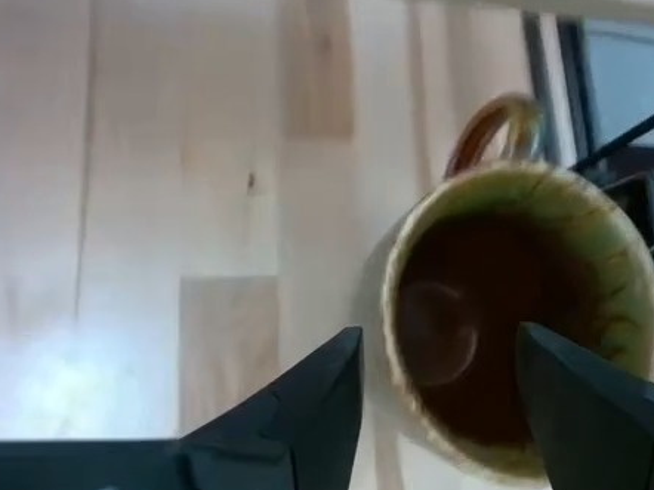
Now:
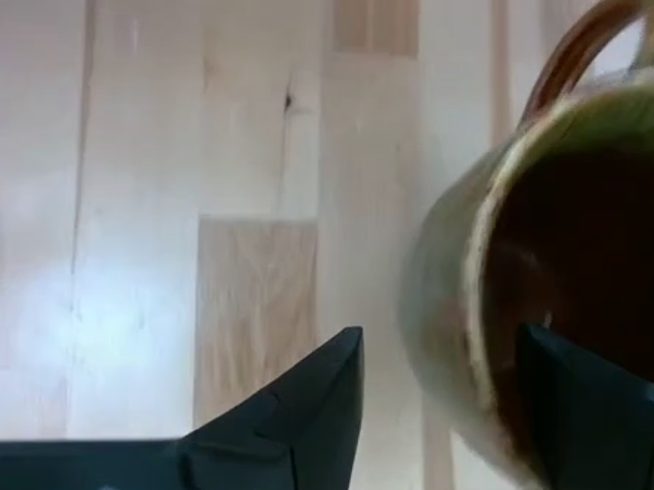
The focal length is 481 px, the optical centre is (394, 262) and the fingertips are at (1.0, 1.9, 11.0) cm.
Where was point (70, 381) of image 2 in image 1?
[70, 421]
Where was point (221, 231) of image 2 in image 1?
[199, 290]
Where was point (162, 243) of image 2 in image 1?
[149, 302]
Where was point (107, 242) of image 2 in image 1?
[103, 303]
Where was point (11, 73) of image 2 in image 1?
[24, 168]
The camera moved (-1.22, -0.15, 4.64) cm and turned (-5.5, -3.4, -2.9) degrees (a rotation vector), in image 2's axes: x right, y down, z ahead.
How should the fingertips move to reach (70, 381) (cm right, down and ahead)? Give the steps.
Same point in image 1: (70, 421)
Lens distortion: small
With the camera's turn undone = (70, 421) rotated by (5.5, 3.4, 2.9) degrees = (111, 352)
Parallax in x = 111 − 70 = 41 px
Pixels from centre = 111 − 394 = -283 px
Depth = (focal length × move right − pixels from centre × move ahead) / parallax = (481 × (-1.22) − (-283) × 4.64) / 41 = (-586.82 − (-1313.12)) / 41 = 726.3 / 41 = 17.7 cm
Right of the camera ≈ -12.1 cm
Down from the camera ≈ 4.4 cm
From the fingertips = (right, down, depth) − fingertips = (-12.1, 4.4, 17.7) − (1.0, 1.9, 11.0) = (-13.1, 2.5, 6.7) cm
Would the fingertips close on that exact spot? no
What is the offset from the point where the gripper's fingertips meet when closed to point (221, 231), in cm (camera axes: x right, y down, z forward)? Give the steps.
Same point in image 1: (199, 290)
Lens distortion: small, but the point shifts too little to triangulate reliably
Depth by eye ≈ 19.0 cm
Right of the camera = (x − centre x) × depth / focal length = (221 − 394) × 19.0 / 481 = -6.8 cm
Down from the camera = (y − centre y) × depth / focal length = (231 − 262) × 19.0 / 481 = -1.2 cm
From the fingertips = (right, down, depth) − fingertips = (-6.8, -1.2, 19.0) − (1.0, 1.9, 11.0) = (-7.8, -3.1, 8.0) cm
Would the fingertips close on that exact spot? no
